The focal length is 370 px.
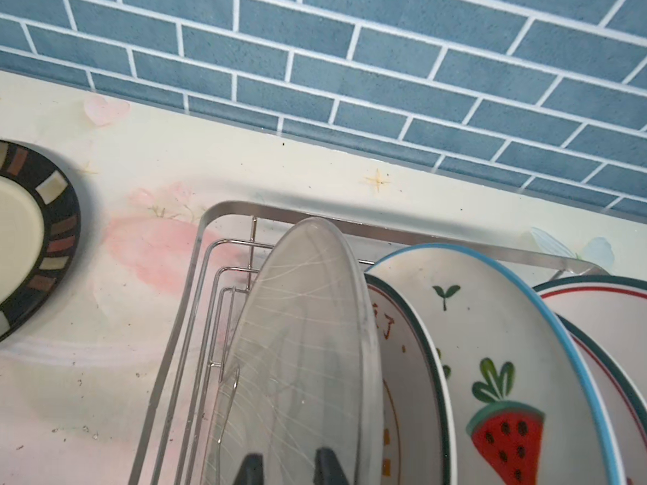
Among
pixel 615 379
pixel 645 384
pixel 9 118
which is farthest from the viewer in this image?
pixel 9 118

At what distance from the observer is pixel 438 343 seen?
0.652 feet

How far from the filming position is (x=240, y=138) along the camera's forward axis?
44.9 cm

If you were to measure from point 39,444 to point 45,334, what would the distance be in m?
0.079

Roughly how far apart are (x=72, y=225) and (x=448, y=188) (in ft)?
1.375

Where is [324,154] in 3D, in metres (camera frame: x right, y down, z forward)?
(-0.001, -0.101, 0.466)

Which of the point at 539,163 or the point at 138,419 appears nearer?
the point at 138,419

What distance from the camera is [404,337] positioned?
0.578 feet

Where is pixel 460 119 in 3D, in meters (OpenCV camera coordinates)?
(0.161, -0.136, 0.470)

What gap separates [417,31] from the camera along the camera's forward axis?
393 millimetres

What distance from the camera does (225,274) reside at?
1.137ft

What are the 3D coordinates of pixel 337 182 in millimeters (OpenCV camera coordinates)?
(14, -65, 446)

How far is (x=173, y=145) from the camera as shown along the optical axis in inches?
16.51

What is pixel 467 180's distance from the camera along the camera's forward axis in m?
0.528

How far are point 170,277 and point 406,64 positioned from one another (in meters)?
0.325

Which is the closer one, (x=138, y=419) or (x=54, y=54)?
(x=138, y=419)

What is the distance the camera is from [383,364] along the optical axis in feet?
0.627

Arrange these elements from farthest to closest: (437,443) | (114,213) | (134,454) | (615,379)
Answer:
(114,213) → (134,454) → (615,379) → (437,443)

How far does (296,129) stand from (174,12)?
0.607 feet

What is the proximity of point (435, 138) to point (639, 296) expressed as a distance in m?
0.322

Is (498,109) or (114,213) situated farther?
(498,109)

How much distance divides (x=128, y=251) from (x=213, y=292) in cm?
9.1

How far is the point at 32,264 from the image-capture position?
0.950ft
